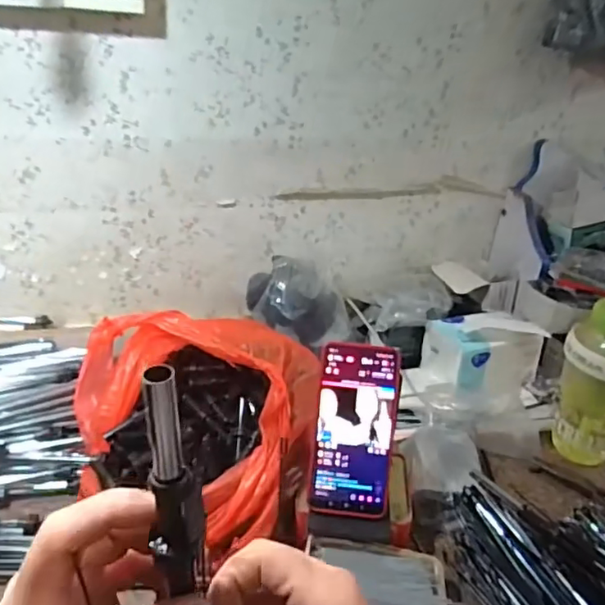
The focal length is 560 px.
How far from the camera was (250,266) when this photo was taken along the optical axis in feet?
2.870

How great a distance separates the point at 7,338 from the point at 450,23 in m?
0.771

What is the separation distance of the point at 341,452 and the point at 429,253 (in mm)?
509

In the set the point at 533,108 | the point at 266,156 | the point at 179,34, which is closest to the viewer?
the point at 179,34

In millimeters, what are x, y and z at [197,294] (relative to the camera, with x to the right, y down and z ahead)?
(-164, -12, 878)

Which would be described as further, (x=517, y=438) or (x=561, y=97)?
(x=561, y=97)

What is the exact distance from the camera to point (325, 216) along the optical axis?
0.876 metres

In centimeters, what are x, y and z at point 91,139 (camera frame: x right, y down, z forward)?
(-27.2, -21.0, 72.0)

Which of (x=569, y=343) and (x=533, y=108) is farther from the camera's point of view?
(x=533, y=108)

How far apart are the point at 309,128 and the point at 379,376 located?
16.20 inches

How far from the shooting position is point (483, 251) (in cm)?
97.7

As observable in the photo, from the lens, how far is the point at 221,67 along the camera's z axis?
724mm

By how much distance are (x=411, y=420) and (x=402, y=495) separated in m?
0.176

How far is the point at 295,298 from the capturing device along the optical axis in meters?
0.793

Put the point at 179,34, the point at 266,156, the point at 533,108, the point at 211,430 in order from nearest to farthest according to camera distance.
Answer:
the point at 211,430 → the point at 179,34 → the point at 266,156 → the point at 533,108

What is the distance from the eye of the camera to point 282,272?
32.03 inches

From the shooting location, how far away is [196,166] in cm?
77.6

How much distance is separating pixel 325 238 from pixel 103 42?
411mm

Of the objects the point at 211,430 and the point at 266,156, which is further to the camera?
the point at 266,156

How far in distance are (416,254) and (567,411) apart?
0.352 metres

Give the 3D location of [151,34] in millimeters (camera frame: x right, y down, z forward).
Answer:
(-185, -328, 685)

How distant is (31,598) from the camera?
0.197 m

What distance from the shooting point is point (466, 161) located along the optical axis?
2.911ft
